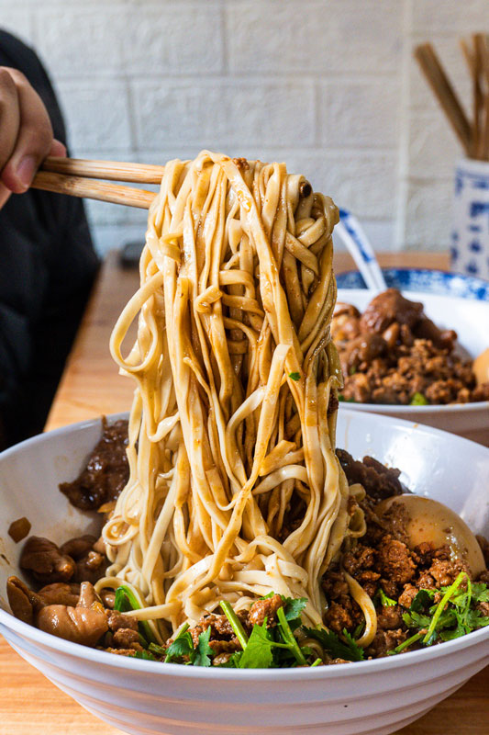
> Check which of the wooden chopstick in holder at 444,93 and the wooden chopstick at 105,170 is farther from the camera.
wooden chopstick in holder
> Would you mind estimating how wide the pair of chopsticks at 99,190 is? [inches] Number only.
0.6
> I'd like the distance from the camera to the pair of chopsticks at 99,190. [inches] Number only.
17.8
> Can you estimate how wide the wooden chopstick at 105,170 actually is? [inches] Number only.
0.3
